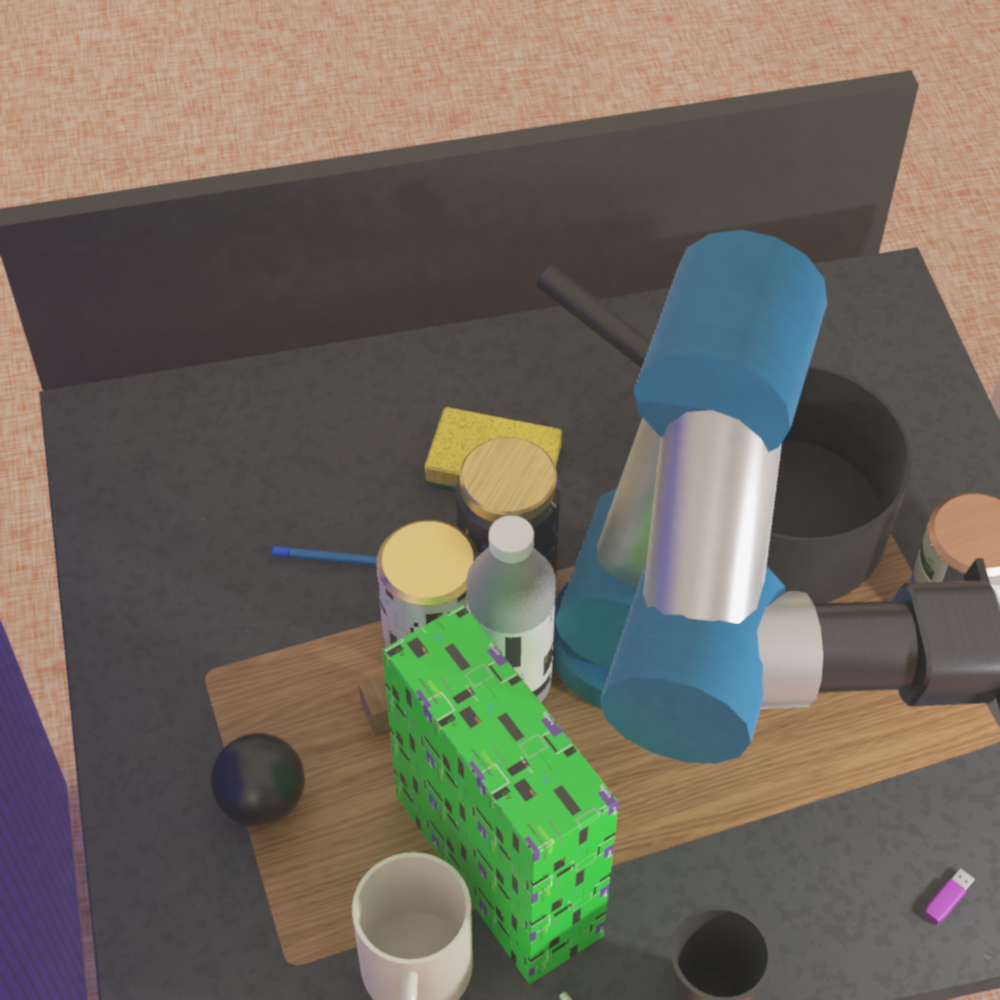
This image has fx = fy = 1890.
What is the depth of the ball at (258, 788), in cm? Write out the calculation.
Actual size ≈ 6.5 cm
Endpoints: (258, 733), (258, 826)
Apparent size = 826 - 733 = 93 px
Distance = focal length · actual size / apparent size = 1890 · 6.5 / 93 = 132.1 cm
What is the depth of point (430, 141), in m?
2.772
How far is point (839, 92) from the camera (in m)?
1.653
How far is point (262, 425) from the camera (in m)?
1.580
